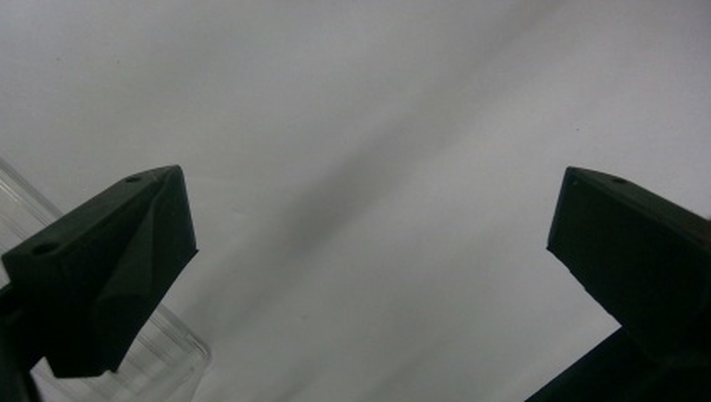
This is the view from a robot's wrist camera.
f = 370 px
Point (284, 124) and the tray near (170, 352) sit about eleven centimetres from each other.
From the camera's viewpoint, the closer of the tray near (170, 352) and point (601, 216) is point (601, 216).
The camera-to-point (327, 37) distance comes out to fifteen centimetres.
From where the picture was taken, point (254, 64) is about fourteen centimetres away.
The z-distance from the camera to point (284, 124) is fifteen centimetres.
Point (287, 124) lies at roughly fifteen centimetres from the camera.
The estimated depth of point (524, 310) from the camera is eighteen centimetres.
